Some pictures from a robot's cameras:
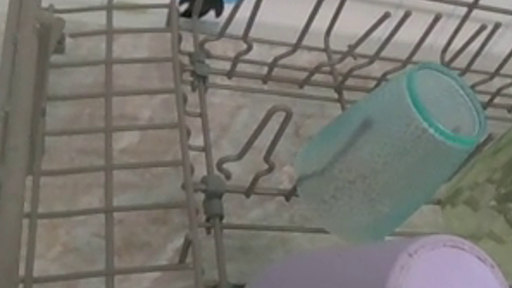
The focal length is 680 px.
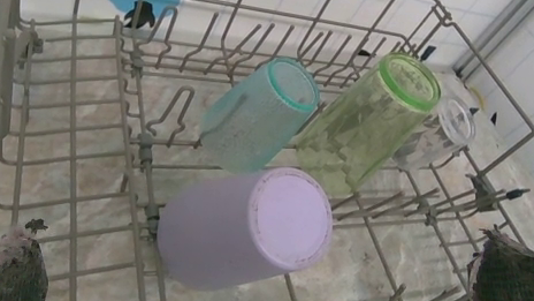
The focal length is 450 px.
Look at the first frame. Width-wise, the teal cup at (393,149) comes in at 7.1 cm.
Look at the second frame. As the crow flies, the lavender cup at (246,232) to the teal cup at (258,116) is 13.6 cm.
